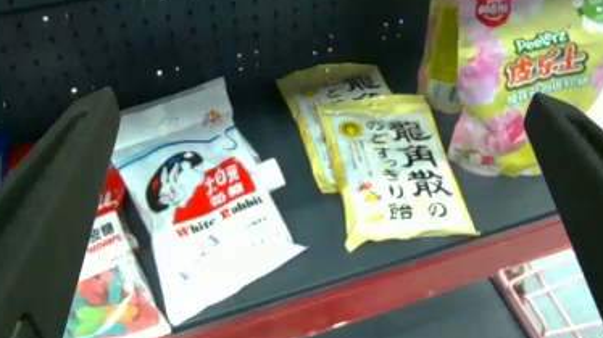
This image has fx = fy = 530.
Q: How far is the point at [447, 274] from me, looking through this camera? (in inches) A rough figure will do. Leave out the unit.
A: 21
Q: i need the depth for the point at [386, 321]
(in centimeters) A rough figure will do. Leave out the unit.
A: 90
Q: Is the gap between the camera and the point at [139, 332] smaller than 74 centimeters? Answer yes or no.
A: yes
